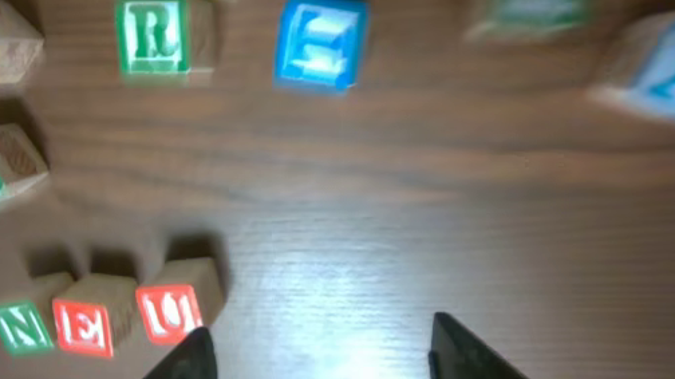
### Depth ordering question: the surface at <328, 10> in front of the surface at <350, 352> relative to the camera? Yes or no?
yes

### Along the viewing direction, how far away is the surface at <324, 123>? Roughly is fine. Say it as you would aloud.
twenty centimetres

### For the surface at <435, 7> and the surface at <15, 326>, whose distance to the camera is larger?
the surface at <15, 326>

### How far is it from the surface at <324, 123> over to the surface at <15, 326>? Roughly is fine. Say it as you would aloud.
nineteen centimetres

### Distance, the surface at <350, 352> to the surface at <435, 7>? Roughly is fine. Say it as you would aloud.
seventeen centimetres

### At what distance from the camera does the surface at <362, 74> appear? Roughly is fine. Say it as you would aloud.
nineteen centimetres

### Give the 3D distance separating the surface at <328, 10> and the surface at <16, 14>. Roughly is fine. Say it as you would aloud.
fifteen centimetres

